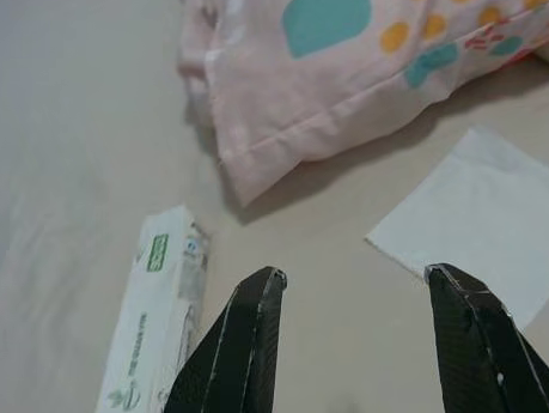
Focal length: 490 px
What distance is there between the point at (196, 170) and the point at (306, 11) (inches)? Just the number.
5.5

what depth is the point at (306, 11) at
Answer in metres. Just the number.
0.274

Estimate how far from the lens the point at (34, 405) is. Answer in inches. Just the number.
11.4

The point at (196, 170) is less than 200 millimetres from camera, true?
No.

